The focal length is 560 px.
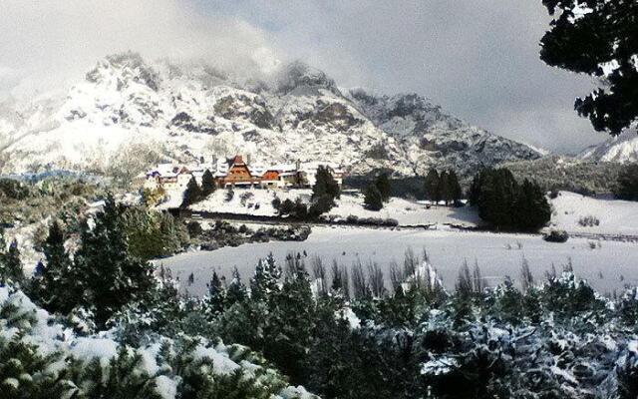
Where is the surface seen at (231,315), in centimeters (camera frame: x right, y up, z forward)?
(-531, -707, 3412)

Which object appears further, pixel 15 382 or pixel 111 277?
pixel 111 277

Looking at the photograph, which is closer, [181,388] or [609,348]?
[181,388]

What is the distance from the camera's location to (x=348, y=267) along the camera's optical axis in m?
79.4

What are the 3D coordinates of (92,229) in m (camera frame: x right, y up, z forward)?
(-12.21, -1.64, 30.16)

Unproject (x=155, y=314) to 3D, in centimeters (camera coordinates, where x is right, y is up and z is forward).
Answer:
(-801, -562, 2736)

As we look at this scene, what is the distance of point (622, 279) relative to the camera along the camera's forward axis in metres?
65.6

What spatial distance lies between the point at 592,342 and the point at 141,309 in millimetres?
20262

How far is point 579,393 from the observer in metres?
20.2

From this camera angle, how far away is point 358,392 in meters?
21.2

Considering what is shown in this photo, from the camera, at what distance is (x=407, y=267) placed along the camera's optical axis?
7562cm

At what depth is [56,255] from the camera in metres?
32.6

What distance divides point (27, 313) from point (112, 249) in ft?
78.1

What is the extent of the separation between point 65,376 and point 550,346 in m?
20.1

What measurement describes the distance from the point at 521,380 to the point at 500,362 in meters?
0.93

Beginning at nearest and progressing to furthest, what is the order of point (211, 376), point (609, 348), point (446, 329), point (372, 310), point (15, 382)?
point (15, 382) → point (211, 376) → point (609, 348) → point (446, 329) → point (372, 310)

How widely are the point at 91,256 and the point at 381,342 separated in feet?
50.7

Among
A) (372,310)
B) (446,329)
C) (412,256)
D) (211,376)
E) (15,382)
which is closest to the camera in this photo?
(15,382)

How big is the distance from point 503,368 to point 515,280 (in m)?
52.6

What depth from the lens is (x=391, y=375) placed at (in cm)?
2372

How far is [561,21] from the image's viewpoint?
8039mm

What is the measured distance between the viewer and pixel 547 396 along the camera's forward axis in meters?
20.2

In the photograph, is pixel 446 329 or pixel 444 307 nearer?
pixel 446 329
